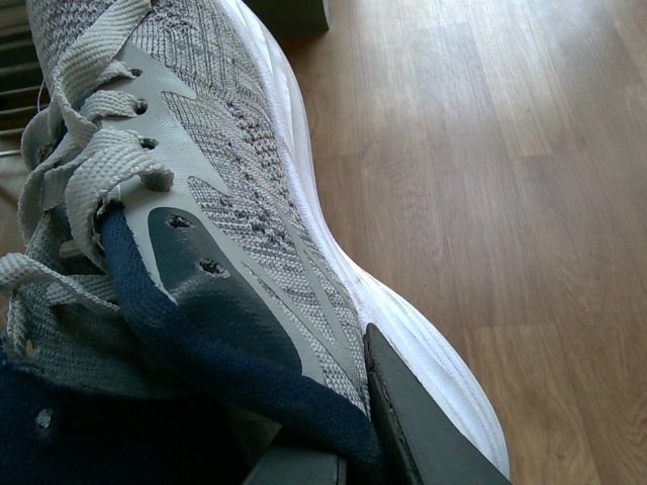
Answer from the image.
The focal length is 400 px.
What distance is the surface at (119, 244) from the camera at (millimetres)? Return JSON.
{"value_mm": 69}
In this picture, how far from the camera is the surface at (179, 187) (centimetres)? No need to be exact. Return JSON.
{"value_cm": 8}
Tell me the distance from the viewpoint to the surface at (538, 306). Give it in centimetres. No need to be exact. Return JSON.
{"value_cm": 49}
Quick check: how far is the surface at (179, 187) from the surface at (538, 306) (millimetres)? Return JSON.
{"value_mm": 509}
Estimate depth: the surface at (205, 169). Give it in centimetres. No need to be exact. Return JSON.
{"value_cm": 9}
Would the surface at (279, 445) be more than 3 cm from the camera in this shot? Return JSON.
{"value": true}
